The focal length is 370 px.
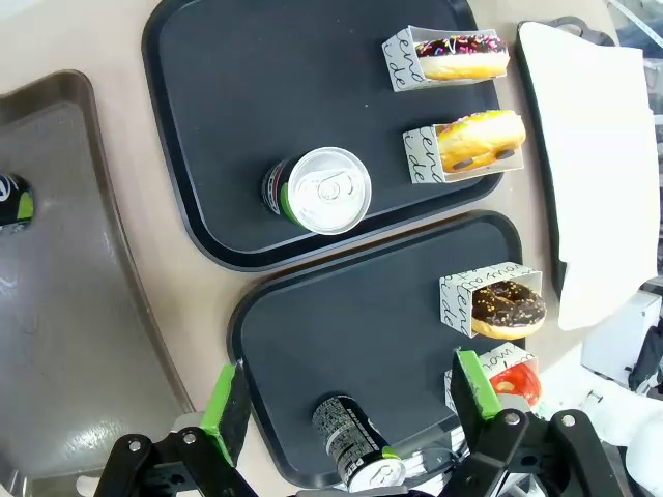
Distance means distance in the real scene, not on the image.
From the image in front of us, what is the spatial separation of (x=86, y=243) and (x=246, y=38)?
221 mm

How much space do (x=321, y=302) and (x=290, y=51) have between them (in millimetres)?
225

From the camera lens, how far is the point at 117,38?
239 millimetres

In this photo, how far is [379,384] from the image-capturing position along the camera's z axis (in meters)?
0.375

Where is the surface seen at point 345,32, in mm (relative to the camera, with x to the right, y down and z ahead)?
(6, -209, 288)

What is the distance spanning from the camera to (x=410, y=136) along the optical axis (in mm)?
311

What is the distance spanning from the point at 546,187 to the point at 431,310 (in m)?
0.197

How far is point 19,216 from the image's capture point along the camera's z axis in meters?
0.218

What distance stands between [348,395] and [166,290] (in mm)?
205

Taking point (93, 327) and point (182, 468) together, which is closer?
point (182, 468)

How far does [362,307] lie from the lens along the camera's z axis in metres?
0.349

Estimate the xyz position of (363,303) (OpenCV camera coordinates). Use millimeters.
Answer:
(23, 34, 349)

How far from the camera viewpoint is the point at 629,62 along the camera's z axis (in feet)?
1.082

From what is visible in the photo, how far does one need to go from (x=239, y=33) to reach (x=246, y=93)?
0.056m

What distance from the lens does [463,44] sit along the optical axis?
0.251 metres

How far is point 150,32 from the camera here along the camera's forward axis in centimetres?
24.5

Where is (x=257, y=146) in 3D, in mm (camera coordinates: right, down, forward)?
(-67, -100, 293)

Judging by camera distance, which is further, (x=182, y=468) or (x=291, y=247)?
(x=291, y=247)

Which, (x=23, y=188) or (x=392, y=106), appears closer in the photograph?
(x=23, y=188)

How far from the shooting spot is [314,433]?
0.369m

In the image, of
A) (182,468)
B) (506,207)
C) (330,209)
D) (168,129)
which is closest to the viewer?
(182,468)

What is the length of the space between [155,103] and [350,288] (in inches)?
9.32

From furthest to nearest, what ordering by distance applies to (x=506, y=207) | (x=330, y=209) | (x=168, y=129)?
(x=506, y=207) > (x=168, y=129) > (x=330, y=209)
